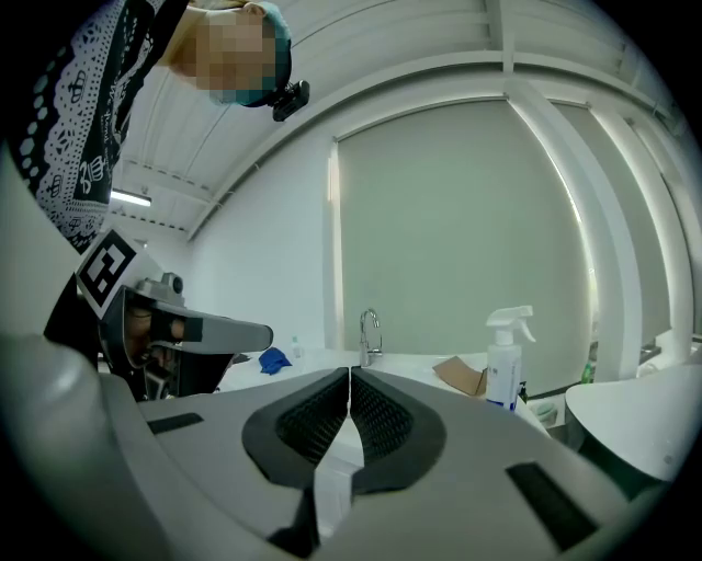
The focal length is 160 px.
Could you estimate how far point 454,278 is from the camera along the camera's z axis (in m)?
0.75

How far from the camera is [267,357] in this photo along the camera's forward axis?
67.7cm

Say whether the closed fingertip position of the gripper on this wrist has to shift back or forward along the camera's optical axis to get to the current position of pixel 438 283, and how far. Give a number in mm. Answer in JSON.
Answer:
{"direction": "forward", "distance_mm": 684}

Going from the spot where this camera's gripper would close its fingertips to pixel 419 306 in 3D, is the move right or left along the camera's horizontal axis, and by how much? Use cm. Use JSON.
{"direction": "right", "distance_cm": 36.3}

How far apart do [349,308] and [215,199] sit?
2.72 m

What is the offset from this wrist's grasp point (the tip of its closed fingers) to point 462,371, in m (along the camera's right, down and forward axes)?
(0.379, 0.239, 0.347)

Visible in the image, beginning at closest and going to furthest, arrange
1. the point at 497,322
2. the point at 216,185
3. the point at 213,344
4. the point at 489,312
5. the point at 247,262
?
the point at 213,344, the point at 497,322, the point at 489,312, the point at 247,262, the point at 216,185

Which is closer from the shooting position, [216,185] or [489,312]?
[489,312]

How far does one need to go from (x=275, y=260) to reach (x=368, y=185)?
85.6 cm

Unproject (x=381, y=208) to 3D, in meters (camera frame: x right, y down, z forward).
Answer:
(0.182, -0.494, 0.970)

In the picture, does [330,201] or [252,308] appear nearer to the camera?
[330,201]

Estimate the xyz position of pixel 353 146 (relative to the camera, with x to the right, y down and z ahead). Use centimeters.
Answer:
(0.9, -118.2, 112.5)

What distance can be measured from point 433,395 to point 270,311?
48.52 inches

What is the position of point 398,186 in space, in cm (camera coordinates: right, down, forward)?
(29.5, -63.7, 92.7)

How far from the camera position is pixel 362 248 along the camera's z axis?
1.01 meters

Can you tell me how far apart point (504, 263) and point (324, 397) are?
38.33 inches

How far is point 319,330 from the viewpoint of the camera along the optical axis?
891 millimetres

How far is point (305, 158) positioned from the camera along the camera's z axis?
115.8 centimetres

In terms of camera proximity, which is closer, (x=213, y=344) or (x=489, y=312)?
(x=213, y=344)

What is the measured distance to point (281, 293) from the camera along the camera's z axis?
1069 millimetres

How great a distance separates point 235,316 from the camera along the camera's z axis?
1.37 metres

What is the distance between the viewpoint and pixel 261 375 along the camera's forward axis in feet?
1.94

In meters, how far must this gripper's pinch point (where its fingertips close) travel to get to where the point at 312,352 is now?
0.86

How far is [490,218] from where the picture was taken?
675 millimetres

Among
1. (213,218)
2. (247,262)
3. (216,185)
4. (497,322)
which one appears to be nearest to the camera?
(497,322)

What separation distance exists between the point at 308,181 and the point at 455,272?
117.5 centimetres

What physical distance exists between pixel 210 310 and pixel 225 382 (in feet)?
6.34
